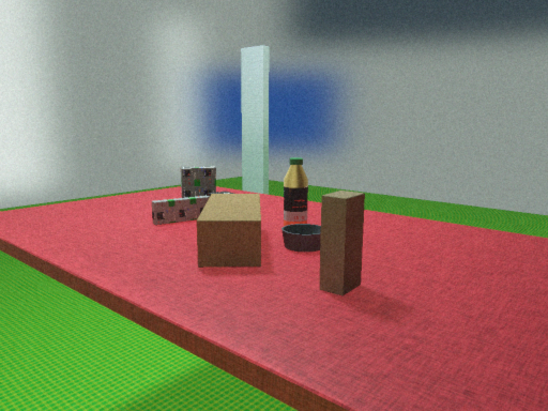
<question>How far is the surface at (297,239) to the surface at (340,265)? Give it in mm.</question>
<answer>208</answer>
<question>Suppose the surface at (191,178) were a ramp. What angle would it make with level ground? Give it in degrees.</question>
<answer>90</answer>
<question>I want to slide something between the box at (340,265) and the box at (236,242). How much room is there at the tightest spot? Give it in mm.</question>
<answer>128</answer>
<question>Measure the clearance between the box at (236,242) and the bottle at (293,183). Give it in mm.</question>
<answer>59</answer>
